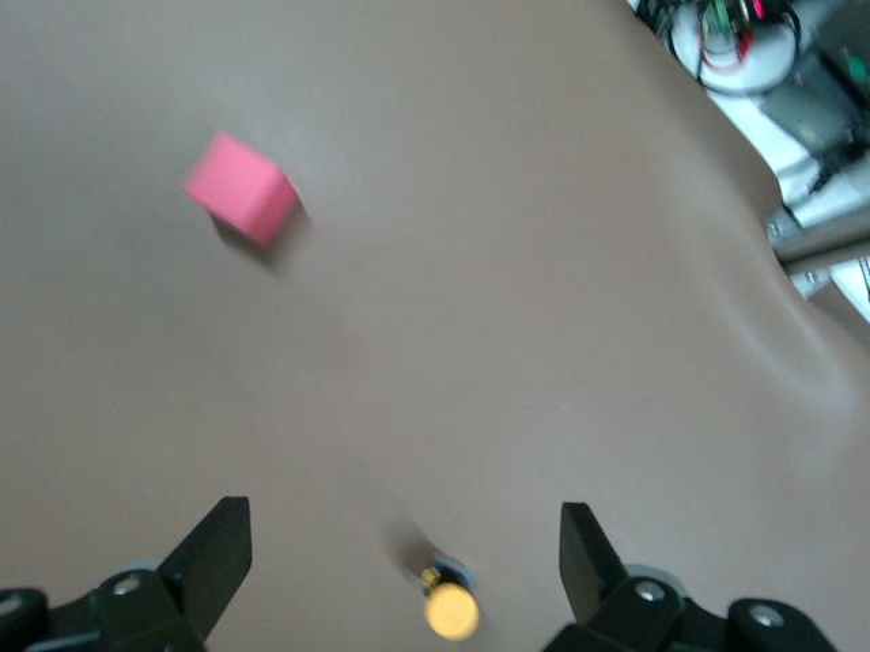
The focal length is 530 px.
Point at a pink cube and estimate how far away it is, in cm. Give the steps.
Location: (234, 182)
Edge pixels: (221, 220), (264, 156)
Span in the image = sqrt((264 - 221)^2 + (220 - 156)^2) = 77 px
Real span: about 6.4 cm
Distance from the camera = focal length * real span / span in the image = 530 * 6.4 / 77 = 44.1 cm
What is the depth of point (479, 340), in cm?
48.9
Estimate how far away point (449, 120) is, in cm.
50.6
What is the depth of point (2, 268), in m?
0.473
